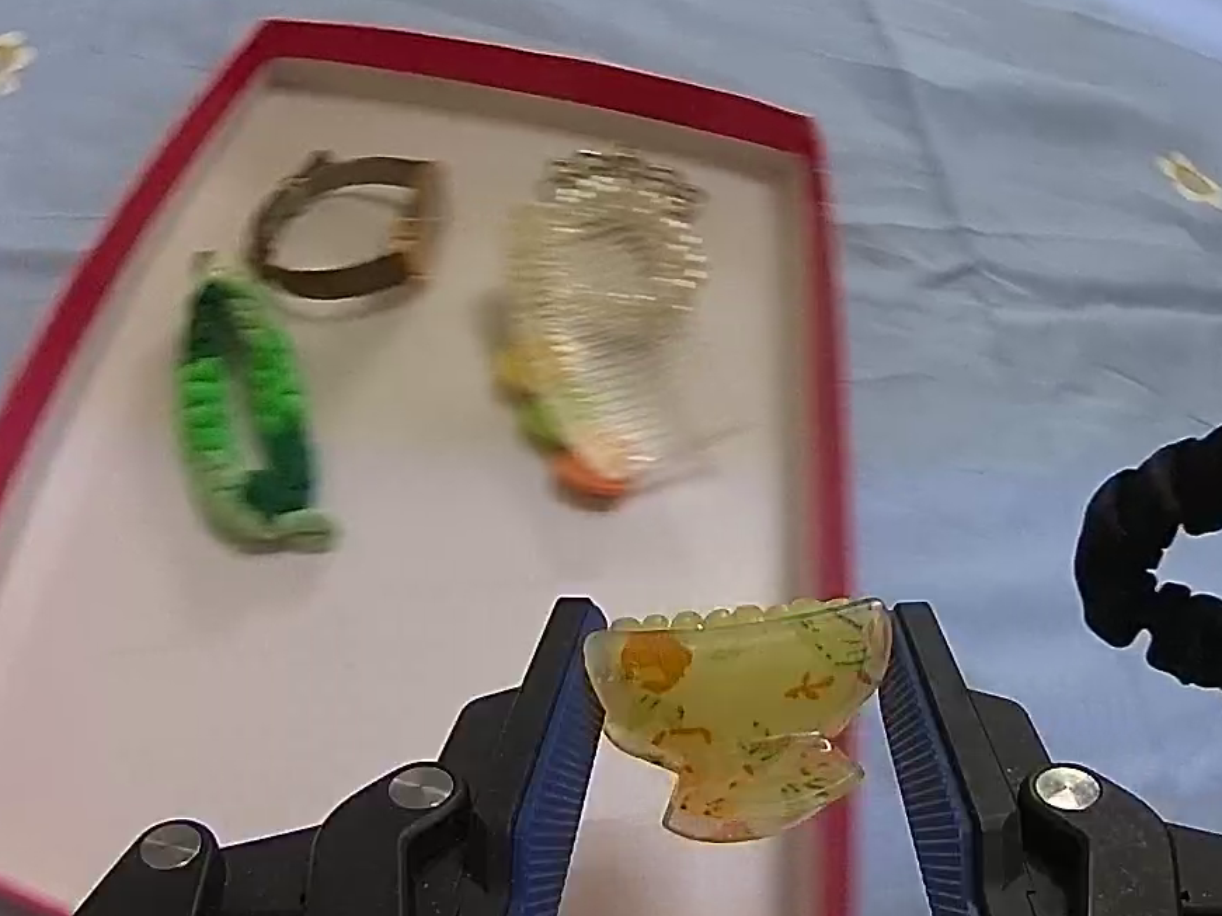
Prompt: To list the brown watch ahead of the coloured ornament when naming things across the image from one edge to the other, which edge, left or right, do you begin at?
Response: Left

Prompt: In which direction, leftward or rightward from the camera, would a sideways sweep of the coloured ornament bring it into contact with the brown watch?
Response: Leftward

